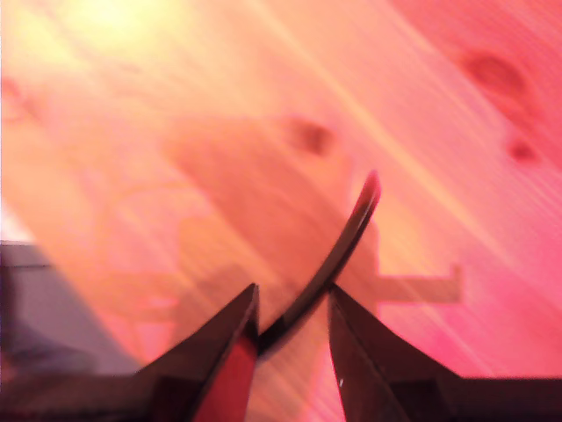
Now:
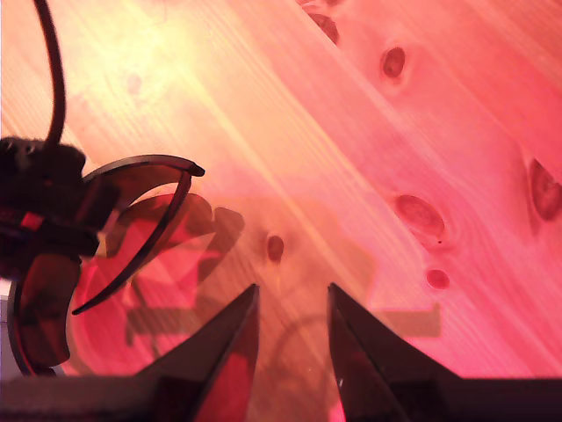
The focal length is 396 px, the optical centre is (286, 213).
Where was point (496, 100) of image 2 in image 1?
out of view
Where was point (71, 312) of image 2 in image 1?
hidden
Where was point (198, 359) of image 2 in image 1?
on the gripper
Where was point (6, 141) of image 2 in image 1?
moved
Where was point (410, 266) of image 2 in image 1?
[487, 140]
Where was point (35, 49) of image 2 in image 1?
out of view
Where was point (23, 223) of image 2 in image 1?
moved
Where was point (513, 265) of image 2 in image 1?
out of view
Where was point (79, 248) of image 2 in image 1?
moved
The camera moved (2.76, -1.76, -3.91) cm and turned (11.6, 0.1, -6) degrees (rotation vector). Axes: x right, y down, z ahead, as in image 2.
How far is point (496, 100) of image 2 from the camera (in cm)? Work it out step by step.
Match in image 1: out of view, so can't triangulate
Depth ≈ 26.8 cm
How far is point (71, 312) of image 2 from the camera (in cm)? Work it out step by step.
Match in image 1: hidden, so can't triangulate
Depth ≈ 25.5 cm
